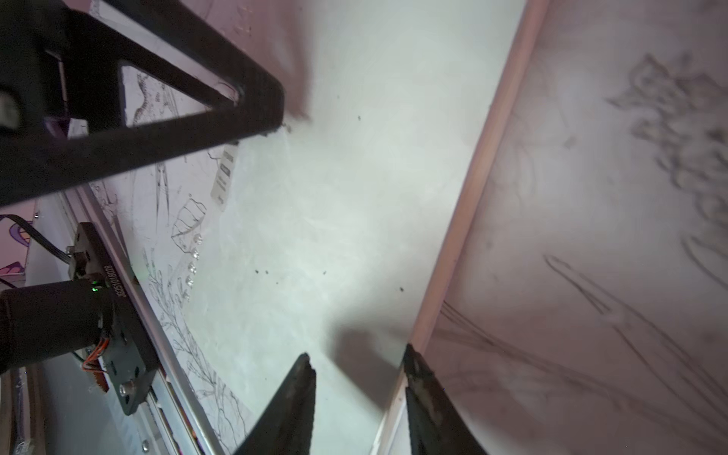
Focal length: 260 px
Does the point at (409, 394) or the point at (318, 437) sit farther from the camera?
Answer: The point at (318, 437)
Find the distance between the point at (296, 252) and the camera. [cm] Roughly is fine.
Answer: 11 centimetres
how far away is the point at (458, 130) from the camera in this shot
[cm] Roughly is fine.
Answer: 8 centimetres
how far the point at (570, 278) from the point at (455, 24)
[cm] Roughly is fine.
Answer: 8 centimetres
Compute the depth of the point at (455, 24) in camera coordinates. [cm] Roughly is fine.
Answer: 8 centimetres
